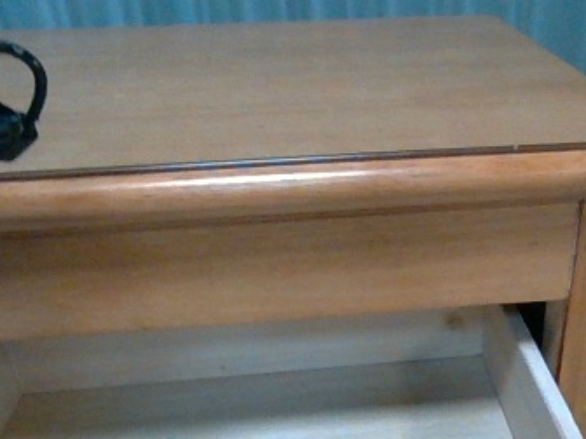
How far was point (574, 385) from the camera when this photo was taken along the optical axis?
39.6cm

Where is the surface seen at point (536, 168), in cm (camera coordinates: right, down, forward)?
(11.7, -2.5, 32.8)

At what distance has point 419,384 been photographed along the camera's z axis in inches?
18.48

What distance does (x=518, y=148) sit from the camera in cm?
33.6

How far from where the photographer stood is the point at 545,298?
370mm

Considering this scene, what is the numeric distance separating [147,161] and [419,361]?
251 mm

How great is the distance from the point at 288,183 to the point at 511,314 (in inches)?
7.16

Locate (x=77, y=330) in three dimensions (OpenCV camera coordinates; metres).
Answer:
(-0.111, 0.059, 0.378)

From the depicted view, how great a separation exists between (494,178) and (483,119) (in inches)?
2.59

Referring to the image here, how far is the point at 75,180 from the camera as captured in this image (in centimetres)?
34.0

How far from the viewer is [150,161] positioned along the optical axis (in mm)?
346

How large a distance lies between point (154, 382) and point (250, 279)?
0.182 meters

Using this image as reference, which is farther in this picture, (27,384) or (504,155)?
(27,384)

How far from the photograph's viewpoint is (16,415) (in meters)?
0.485

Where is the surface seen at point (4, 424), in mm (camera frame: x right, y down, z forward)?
(-188, 136, 473)

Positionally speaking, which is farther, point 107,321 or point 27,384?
point 27,384

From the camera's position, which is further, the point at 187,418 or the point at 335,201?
the point at 187,418

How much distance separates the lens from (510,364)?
413 millimetres

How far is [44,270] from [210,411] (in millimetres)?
163

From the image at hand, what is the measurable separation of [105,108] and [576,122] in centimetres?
27.4

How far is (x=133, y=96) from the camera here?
47.2cm
